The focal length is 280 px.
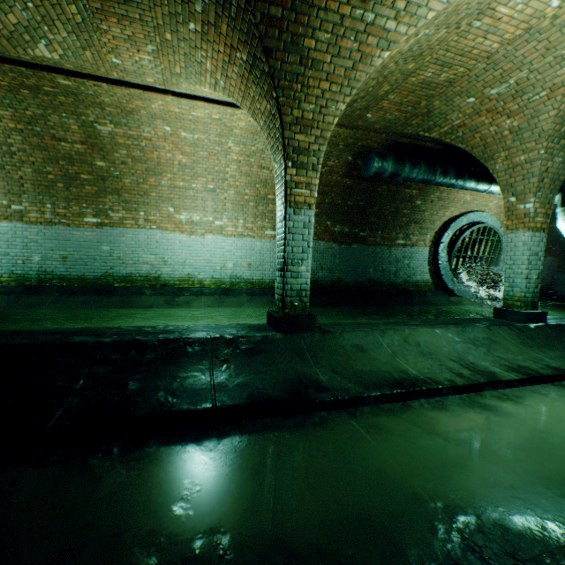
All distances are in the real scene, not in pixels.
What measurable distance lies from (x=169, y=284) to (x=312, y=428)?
700 cm

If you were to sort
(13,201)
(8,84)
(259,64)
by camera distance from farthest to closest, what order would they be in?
(13,201)
(8,84)
(259,64)

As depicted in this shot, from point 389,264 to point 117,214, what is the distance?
357 inches

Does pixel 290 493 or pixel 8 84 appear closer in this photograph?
pixel 290 493

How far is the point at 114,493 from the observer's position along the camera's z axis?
1735 mm

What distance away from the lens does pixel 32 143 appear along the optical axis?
22.1 feet

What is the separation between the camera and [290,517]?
1.61 m

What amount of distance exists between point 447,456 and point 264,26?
15.2 feet

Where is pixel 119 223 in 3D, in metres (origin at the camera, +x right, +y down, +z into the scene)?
(-4.54, -1.64, 7.87)

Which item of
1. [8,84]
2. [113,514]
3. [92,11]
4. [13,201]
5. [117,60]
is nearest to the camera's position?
[113,514]

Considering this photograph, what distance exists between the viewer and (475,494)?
1829 mm

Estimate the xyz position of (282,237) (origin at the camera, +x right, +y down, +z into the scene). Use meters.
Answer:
(-0.01, -0.67, 4.23)

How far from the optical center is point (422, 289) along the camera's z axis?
11047 millimetres

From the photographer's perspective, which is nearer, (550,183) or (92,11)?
(92,11)

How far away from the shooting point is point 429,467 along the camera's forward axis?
6.79 feet

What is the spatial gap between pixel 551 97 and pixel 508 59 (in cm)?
96

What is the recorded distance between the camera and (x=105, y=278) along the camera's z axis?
25.9 ft

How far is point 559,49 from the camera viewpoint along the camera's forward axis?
4047 millimetres

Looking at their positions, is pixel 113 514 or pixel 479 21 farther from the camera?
pixel 479 21

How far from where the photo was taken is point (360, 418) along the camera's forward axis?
107 inches

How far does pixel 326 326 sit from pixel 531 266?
4.45 m

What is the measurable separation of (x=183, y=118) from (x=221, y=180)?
1.89 metres

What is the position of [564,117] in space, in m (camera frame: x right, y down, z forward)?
(4.77, -2.78, 4.78)
